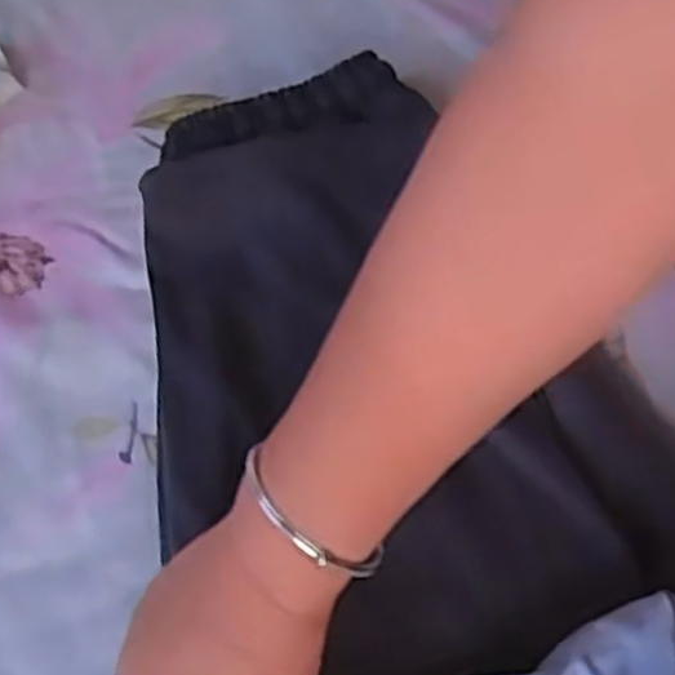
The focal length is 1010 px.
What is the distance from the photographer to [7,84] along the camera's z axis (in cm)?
63.2

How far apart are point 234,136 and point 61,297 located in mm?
135

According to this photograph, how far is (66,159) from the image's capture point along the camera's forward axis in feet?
2.050

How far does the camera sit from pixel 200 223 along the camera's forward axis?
0.549 metres

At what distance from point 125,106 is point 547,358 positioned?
0.416m

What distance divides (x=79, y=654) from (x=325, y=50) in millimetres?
390

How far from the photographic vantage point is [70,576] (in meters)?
0.492

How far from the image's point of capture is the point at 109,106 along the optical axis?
0.646 m

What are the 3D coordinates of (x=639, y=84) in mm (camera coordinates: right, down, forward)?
(79, -66, 255)

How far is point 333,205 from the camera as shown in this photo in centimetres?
56.7

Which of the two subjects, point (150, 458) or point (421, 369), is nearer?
point (421, 369)

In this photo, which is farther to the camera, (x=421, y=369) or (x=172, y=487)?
(x=172, y=487)

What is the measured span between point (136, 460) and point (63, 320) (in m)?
0.096

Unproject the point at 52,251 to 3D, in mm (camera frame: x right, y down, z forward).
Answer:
(-165, -51, 586)

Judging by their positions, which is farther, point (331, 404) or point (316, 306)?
point (316, 306)

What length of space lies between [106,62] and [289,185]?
0.633 ft

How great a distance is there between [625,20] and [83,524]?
0.363m

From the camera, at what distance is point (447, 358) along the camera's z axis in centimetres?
31.0

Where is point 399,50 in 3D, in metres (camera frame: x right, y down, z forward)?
(0.041, -0.192, 0.658)

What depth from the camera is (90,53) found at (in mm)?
674

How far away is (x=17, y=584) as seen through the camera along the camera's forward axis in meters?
0.492
